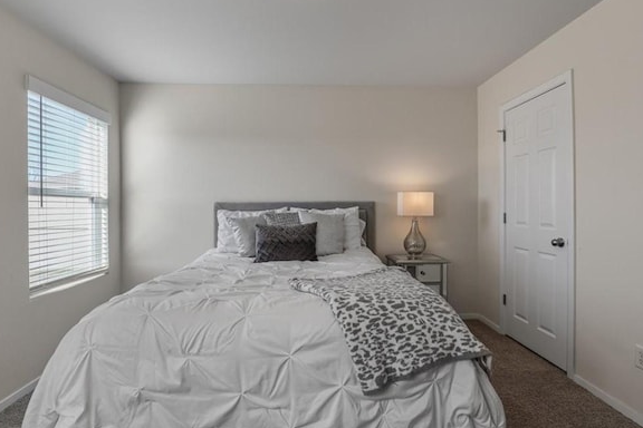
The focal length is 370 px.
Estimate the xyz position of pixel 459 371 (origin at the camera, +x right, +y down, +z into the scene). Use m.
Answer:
(0.56, 0.64, 1.51)

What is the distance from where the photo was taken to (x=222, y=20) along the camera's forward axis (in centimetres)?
242

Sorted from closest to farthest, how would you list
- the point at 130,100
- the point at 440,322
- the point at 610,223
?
the point at 440,322, the point at 610,223, the point at 130,100

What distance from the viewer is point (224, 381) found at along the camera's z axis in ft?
4.95

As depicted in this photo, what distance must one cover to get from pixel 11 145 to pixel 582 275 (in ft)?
12.4

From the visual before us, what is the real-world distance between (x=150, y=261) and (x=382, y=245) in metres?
2.37

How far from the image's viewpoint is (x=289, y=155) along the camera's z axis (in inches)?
149

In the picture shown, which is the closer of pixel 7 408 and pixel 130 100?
pixel 7 408

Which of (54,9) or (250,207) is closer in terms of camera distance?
(54,9)

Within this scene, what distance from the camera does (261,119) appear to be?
12.4ft

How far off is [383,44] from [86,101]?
8.25 feet

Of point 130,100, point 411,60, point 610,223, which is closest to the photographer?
point 610,223

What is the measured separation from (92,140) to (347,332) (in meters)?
3.01

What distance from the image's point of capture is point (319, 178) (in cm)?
380

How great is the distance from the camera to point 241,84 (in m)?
3.73

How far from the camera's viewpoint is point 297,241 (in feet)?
9.61

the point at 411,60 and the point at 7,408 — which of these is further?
the point at 411,60

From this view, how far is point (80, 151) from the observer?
3122 millimetres

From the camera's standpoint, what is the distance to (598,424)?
2015 millimetres

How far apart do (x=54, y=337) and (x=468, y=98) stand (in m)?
4.25

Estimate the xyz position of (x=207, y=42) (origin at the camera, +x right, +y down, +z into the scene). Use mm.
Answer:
(-861, -1289, 2756)

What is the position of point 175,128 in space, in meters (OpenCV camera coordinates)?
(-1.48, -0.87, 3.74)

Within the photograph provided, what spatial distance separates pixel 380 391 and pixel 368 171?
2626 mm
